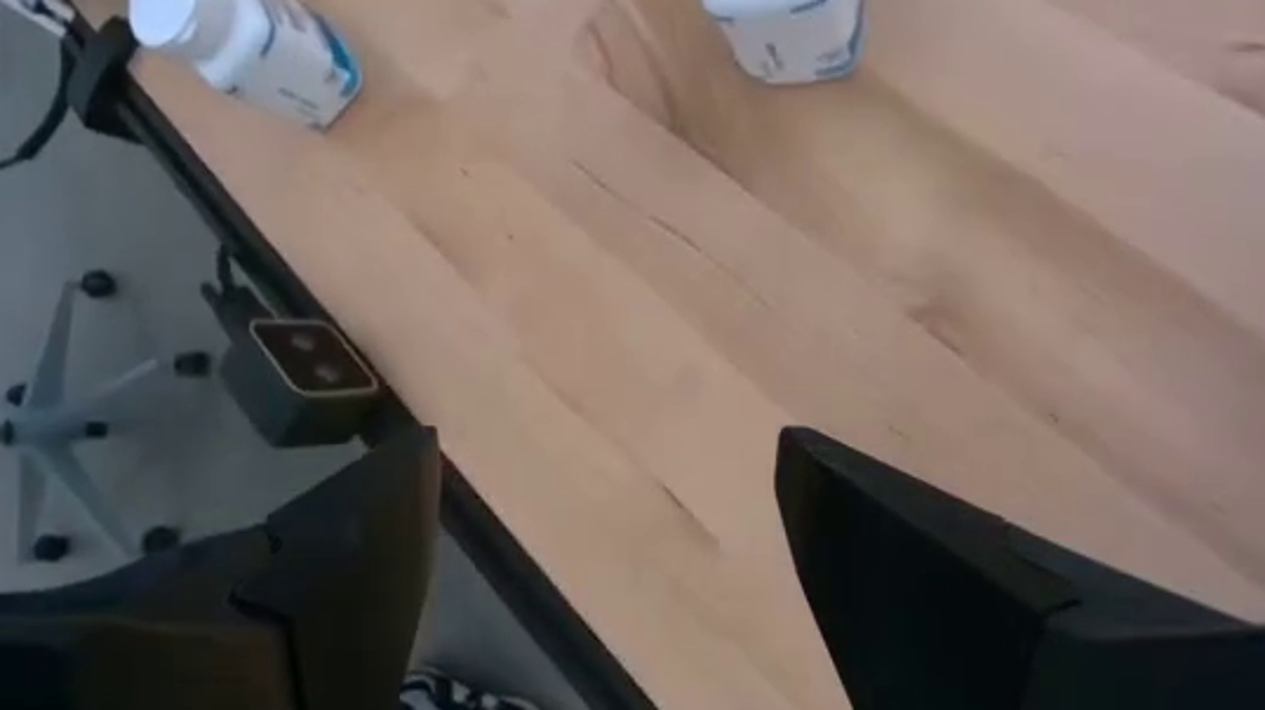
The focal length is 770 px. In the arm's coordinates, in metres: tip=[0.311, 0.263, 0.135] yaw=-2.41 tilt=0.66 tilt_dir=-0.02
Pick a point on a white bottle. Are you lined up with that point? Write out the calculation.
White bottle: pixel (208, 15)
Spot straight below the gripper: (815, 413)
Error right in the picture ≈ -0.195 m
Error up in the picture ≈ 0.144 m
Picture right, in the arm's axes = (cos(yaw), sin(yaw)) = (cos(-2.41), sin(-2.41)) = (-0.744, -0.668)
Picture up, in the arm's axes = (-sin(yaw), cos(yaw)) = (0.668, -0.744)
Move = error right × picture right + error up × picture up = -0.195 × (-0.744, -0.668) + 0.144 × (0.668, -0.744) = (0.241, 0.023) m
Goal = tip + move = (0.311, 0.263) + (0.241, 0.023) = (0.552, 0.286) m
Distance to move = √(0.241² + 0.023²) = 0.242 m
Lined up (within 0.02 m)? 0.242 ≥ 0.02, so no
